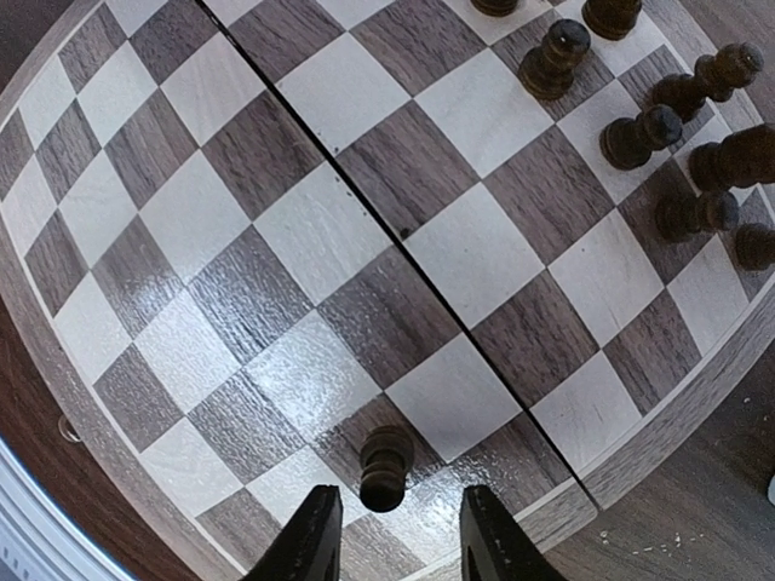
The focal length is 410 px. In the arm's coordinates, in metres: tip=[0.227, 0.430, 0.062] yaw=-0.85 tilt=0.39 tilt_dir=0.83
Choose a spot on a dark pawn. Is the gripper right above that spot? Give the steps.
Dark pawn: at (545, 73)
Where the gripper would land: (400, 507)
Gap right in the picture ≈ 0.041 m
Gap up in the picture ≈ 0.112 m
Picture right, in the arm's axes = (cos(yaw), sin(yaw)) = (cos(-0.85), sin(-0.85)) = (0.660, -0.751)
Picture up, in the arm's axes = (-sin(yaw), cos(yaw)) = (0.751, 0.660)
Move = gap right * picture right + gap up * picture up = 0.041 * (0.660, -0.751) + 0.112 * (0.751, 0.660) = (0.111, 0.043) m
Goal = tip + move = (0.227, 0.430) + (0.111, 0.043) = (0.338, 0.473) m
Length of the move = sqrt(0.111^2 + 0.043^2) = 0.119 m
Lined up (within 0.02 m)? 0.119 >= 0.02, so no
